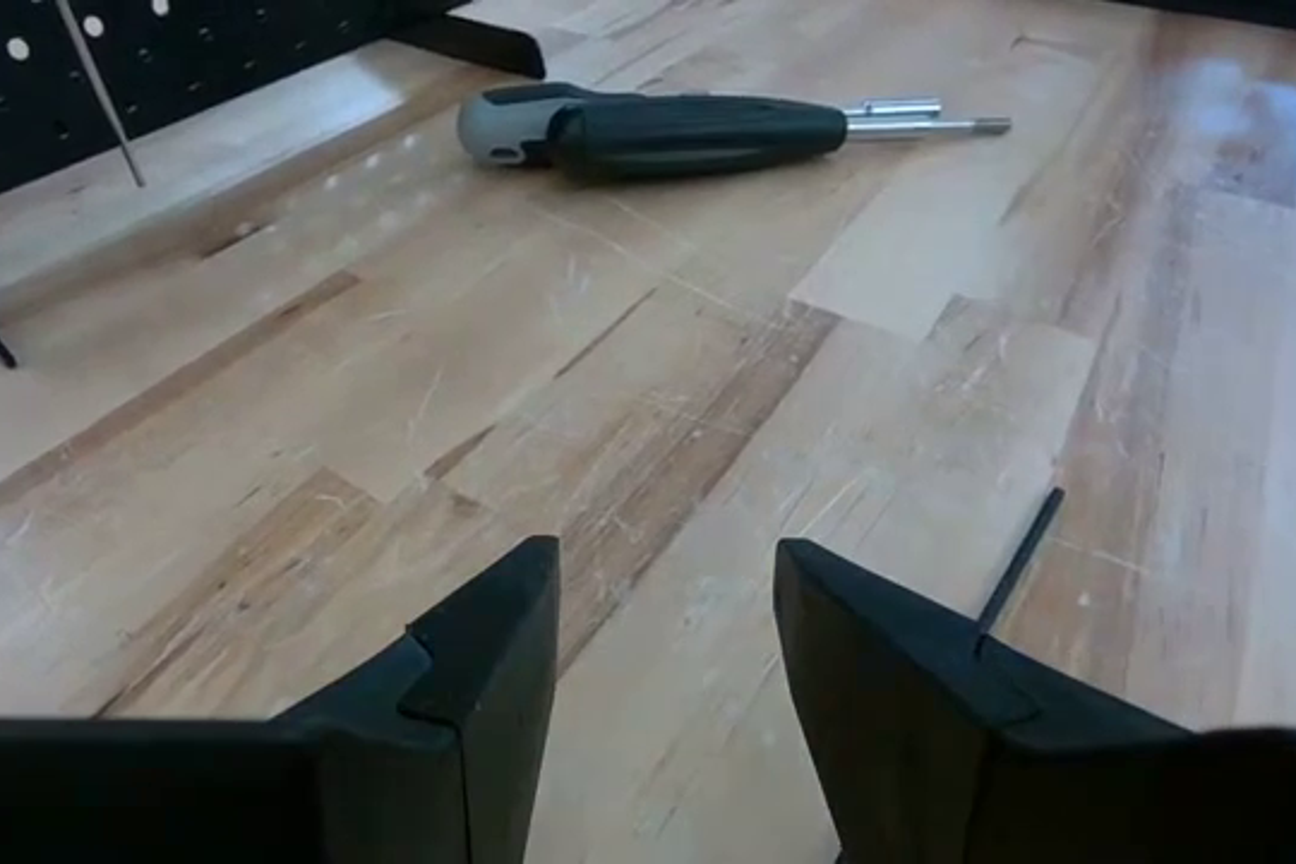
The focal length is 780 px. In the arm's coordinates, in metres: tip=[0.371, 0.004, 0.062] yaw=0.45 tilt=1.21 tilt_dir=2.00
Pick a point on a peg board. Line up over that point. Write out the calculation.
Peg board: pixel (186, 51)
Where the gripper would land: (638, 766)
Offset right in the image ≈ -0.165 m
Offset up in the image ≈ 0.245 m
Image right, in the arm's axes = (cos(yaw), sin(yaw)) = (cos(0.45), sin(0.45)) = (0.900, 0.435)
Image up, in the arm's axes = (-sin(yaw), cos(yaw)) = (-0.435, 0.900)
Move = offset right × image right + offset up × image up = -0.165 × (0.900, 0.435) + 0.245 × (-0.435, 0.900) = (-0.255, 0.149) m
Goal = tip + move = (0.371, 0.004) + (-0.255, 0.149) = (0.116, 0.153) m
Length of the move = √((-0.255)² + 0.149²) = 0.295 m
Lined up already (within 0.02 m)? 0.295 ≥ 0.02, so no
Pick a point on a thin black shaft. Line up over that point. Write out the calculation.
Thin black shaft: pixel (1054, 495)
Where the gripper would land: (638, 766)
Offset right in the image ≈ 0.106 m
Offset up in the image ≈ 0.066 m
Image right, in the arm's axes = (cos(yaw), sin(yaw)) = (cos(0.45), sin(0.45)) = (0.900, 0.435)
Image up, in the arm's axes = (-sin(yaw), cos(yaw)) = (-0.435, 0.900)
Move = offset right × image right + offset up × image up = 0.106 × (0.900, 0.435) + 0.066 × (-0.435, 0.900) = (0.067, 0.106) m
Goal = tip + move = (0.371, 0.004) + (0.067, 0.106) = (0.438, 0.110) m
Length of the move = √(0.067² + 0.106²) = 0.125 m
Lined up already (within 0.02 m)? 0.125 ≥ 0.02, so no
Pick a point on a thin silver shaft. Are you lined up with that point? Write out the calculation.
Thin silver shaft: pixel (104, 97)
Where the gripper would land: (638, 766)
Offset right in the image ≈ -0.182 m
Offset up in the image ≈ 0.212 m
Image right, in the arm's axes = (cos(yaw), sin(yaw)) = (cos(0.45), sin(0.45)) = (0.900, 0.435)
Image up, in the arm's axes = (-sin(yaw), cos(yaw)) = (-0.435, 0.900)
Move = offset right × image right + offset up × image up = -0.182 × (0.900, 0.435) + 0.212 × (-0.435, 0.900) = (-0.256, 0.112) m
Goal = tip + move = (0.371, 0.004) + (-0.256, 0.112) = (0.115, 0.116) m
Length of the move = √((-0.256)² + 0.112²) = 0.279 m
Lined up (within 0.02 m)? 0.279 ≥ 0.02, so no
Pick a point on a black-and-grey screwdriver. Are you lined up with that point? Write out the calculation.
Black-and-grey screwdriver: pixel (613, 135)
Where the gripper would land: (638, 766)
Offset right in the image ≈ -0.002 m
Offset up in the image ≈ 0.216 m
Image right, in the arm's axes = (cos(yaw), sin(yaw)) = (cos(0.45), sin(0.45)) = (0.900, 0.435)
Image up, in the arm's axes = (-sin(yaw), cos(yaw)) = (-0.435, 0.900)
Move = offset right × image right + offset up × image up = -0.002 × (0.900, 0.435) + 0.216 × (-0.435, 0.900) = (-0.096, 0.194) m
Goal = tip + move = (0.371, 0.004) + (-0.096, 0.194) = (0.275, 0.198) m
Length of the move = √((-0.096)² + 0.194²) = 0.216 m
Lined up (within 0.02 m)? 0.216 ≥ 0.02, so no
